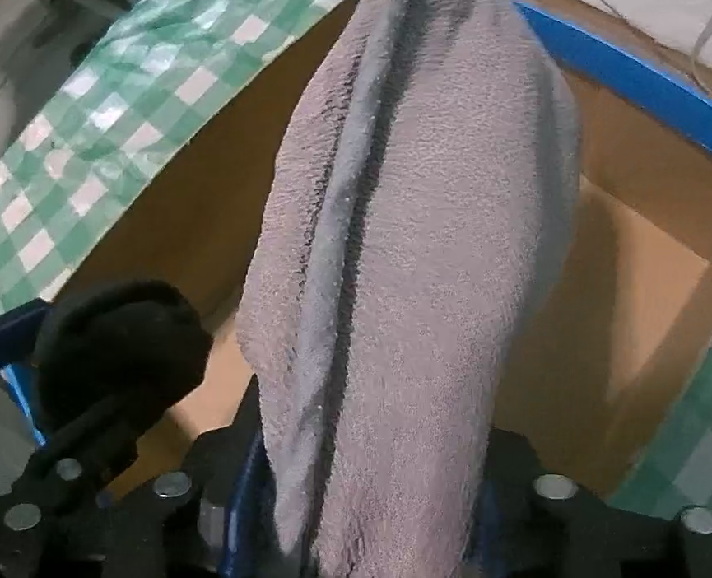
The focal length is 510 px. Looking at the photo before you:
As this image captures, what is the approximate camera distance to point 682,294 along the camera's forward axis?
24.2cm

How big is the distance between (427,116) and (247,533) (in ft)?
0.263

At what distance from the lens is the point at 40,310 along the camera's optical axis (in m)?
0.162

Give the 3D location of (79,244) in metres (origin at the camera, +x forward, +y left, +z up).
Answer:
(0.381, 0.232, 0.035)

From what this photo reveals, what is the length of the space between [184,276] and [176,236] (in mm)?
30

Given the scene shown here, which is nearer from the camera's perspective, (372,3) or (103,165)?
(372,3)

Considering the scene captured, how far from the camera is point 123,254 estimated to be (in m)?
0.240

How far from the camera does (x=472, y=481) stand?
0.272ft

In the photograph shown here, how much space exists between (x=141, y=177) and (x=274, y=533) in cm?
37.5

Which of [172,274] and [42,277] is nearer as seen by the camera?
[172,274]

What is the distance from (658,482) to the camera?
21.6 centimetres

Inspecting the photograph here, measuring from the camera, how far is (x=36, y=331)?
0.161 m

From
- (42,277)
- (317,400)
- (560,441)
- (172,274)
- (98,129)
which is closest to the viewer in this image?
(317,400)

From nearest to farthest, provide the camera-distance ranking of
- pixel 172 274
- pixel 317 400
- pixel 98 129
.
pixel 317 400
pixel 172 274
pixel 98 129

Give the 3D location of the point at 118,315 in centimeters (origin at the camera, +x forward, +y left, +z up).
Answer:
(15.0, 7.6, -0.9)

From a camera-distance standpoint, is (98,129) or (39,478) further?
(98,129)

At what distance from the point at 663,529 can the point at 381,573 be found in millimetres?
50

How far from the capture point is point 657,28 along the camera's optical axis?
2.189 ft

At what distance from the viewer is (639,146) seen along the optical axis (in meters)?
0.217

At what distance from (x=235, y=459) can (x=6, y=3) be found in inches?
86.46

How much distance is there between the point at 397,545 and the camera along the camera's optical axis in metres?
0.079

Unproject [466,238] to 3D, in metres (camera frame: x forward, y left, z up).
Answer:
(0.087, -0.019, 0.009)

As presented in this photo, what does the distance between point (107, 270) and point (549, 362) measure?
0.234 m
